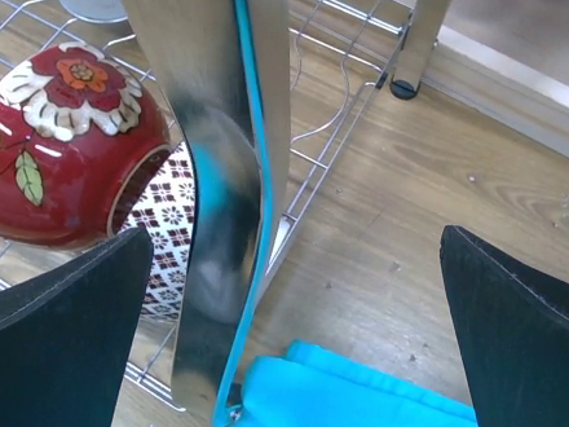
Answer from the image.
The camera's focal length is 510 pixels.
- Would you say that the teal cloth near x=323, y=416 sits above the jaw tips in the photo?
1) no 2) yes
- 1
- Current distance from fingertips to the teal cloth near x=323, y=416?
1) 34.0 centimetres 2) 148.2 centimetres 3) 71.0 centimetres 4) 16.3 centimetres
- 4
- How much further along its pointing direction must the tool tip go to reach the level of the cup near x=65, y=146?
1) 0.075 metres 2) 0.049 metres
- 1
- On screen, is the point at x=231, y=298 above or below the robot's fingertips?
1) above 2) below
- 2
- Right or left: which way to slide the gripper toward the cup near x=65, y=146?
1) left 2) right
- 1
